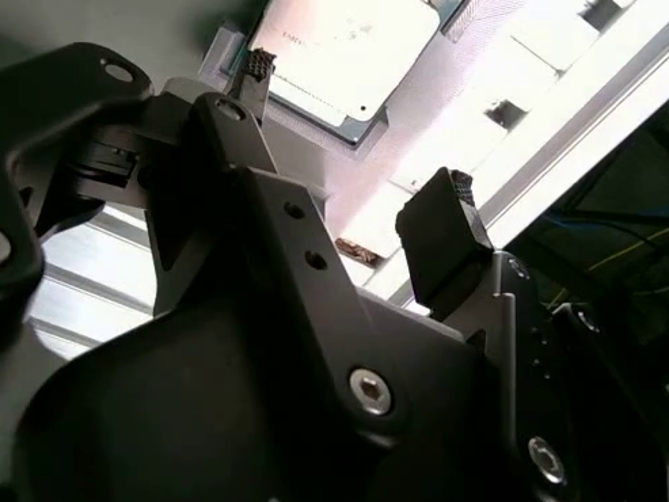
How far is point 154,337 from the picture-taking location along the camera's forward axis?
0.070 meters

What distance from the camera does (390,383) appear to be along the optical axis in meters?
0.073

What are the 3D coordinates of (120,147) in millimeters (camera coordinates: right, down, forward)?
(-42, -20, 104)

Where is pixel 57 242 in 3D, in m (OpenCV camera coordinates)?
(-0.113, -0.004, 0.214)

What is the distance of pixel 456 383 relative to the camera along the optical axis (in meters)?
0.091

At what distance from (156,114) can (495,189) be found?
140 mm

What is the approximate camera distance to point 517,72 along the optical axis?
0.179m

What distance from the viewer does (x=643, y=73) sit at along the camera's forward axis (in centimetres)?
18.0

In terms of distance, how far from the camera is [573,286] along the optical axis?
1361 millimetres

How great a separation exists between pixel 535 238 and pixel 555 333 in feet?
3.975

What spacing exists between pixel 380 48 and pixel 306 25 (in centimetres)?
2.2

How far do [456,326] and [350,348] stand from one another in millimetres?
52

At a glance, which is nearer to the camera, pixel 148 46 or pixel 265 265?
pixel 265 265

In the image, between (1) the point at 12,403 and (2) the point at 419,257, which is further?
(2) the point at 419,257

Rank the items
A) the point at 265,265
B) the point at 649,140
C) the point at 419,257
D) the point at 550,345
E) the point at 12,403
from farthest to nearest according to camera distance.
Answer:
the point at 649,140, the point at 419,257, the point at 550,345, the point at 265,265, the point at 12,403

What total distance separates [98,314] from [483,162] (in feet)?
0.590

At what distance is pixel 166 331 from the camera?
71mm

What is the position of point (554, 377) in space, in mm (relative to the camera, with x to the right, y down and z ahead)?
(39, 22, 96)

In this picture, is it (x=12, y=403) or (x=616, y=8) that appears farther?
(x=616, y=8)

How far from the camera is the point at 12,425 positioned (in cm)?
5.8

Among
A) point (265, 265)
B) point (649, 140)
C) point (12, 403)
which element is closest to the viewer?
point (12, 403)

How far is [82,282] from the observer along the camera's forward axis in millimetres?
229
